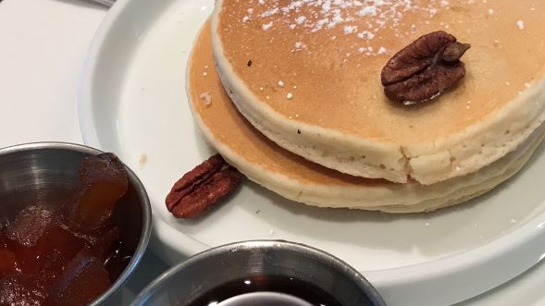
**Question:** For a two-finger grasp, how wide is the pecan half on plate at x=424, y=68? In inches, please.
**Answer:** roughly 0.7 inches

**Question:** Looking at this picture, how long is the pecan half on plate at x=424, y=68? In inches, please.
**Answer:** roughly 1.2 inches

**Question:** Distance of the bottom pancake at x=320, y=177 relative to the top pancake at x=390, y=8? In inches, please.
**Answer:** roughly 2.5 inches

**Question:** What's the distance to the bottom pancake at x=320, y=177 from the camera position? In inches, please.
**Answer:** roughly 11.1 inches

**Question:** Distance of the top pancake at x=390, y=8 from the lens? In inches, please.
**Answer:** roughly 12.0 inches

